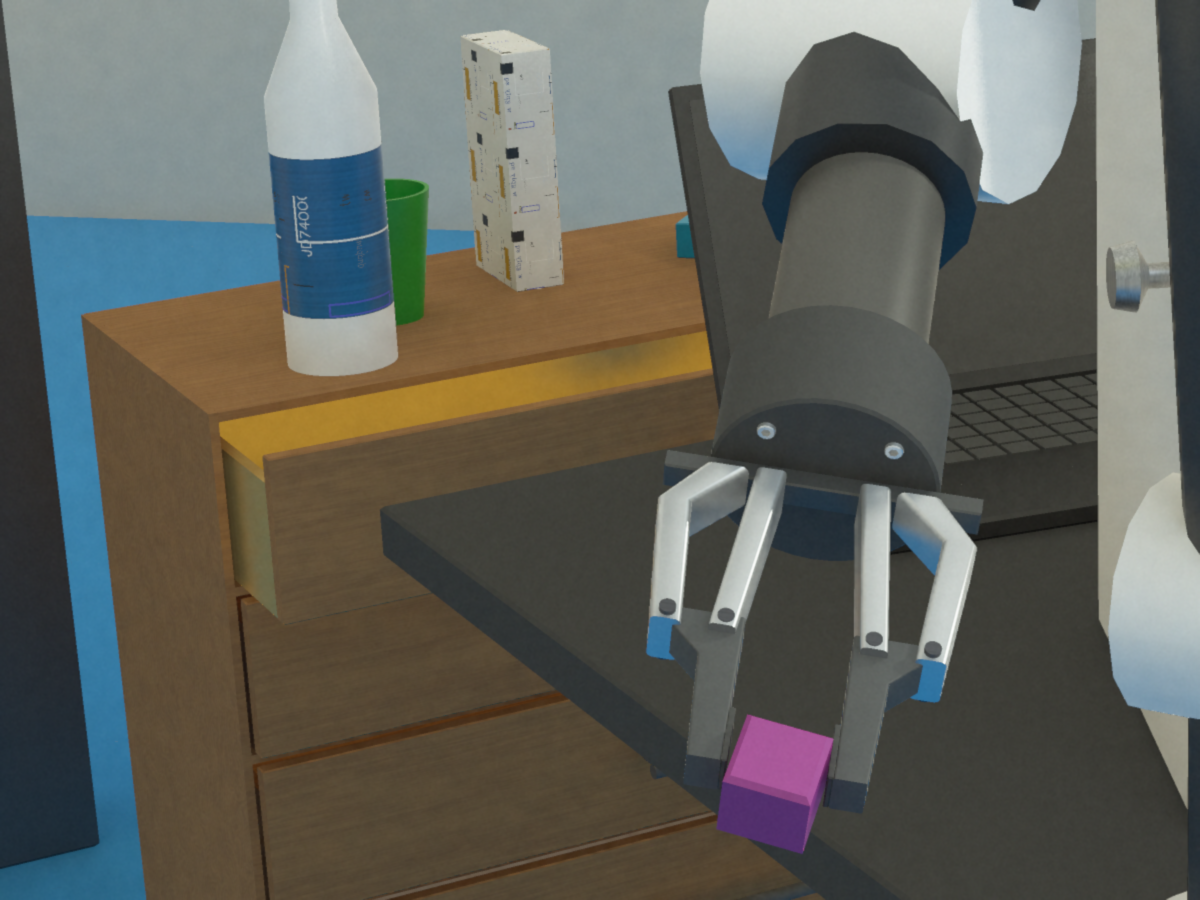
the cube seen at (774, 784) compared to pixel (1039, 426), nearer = The cube seen at (774, 784)
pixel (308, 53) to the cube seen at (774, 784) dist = 136 centimetres
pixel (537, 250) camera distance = 226 centimetres
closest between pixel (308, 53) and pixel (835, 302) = Pixel (835, 302)
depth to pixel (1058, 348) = 179 centimetres
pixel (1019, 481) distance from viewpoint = 161 centimetres
